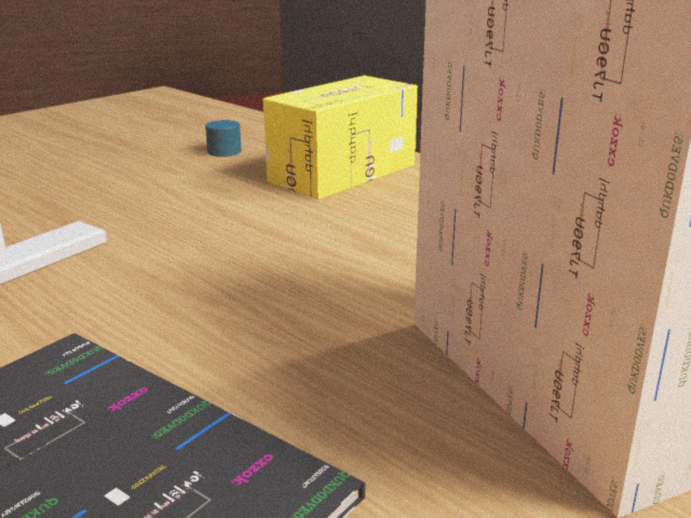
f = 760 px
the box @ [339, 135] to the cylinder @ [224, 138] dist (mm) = 156
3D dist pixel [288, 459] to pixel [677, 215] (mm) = 182
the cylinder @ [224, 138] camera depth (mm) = 735
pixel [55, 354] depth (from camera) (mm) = 398
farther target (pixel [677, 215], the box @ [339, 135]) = box @ [339, 135]
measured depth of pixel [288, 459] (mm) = 322
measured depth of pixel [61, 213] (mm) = 609
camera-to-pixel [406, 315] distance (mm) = 453
